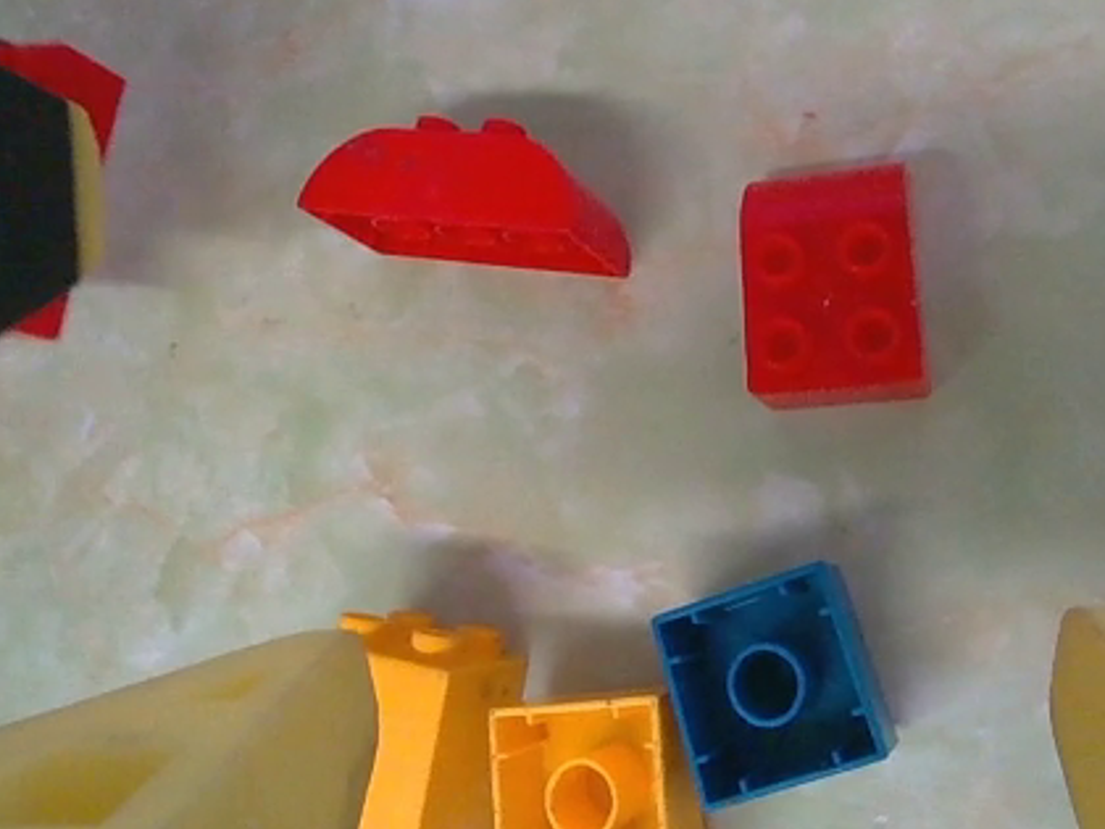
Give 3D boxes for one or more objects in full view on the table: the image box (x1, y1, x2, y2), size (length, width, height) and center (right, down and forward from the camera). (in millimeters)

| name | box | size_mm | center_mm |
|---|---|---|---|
| red toy block | [300, 116, 631, 276] | [62, 24, 32] | [-15, -45, 218] |

